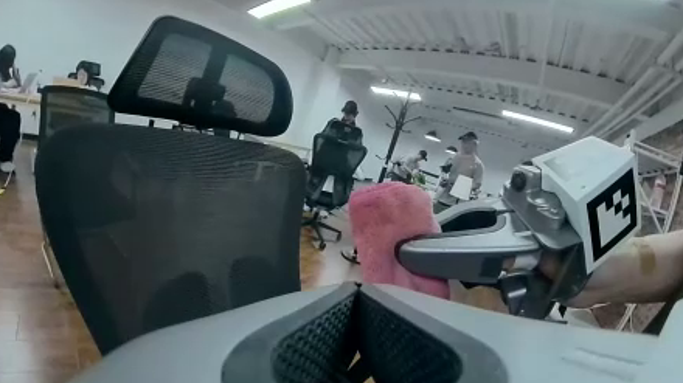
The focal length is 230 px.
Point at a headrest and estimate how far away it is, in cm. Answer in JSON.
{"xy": [187, 73], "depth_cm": 30.5}
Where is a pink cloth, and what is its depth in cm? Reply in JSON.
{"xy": [387, 214], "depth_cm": 18.2}
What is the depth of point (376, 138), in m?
4.265
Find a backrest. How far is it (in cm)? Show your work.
Pixel: (339, 158)
Edges: (331, 207), (340, 139)
Size in pixels = sqrt((340 - 331)**2 + (207 - 139)**2) = 69 px
Physical size ~ 62.3 cm
Distance = focal length * physical size / size in pixels = 230 * 62.3 / 69 = 207.7 cm
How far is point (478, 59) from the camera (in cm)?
294.2
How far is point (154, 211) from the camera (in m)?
0.273
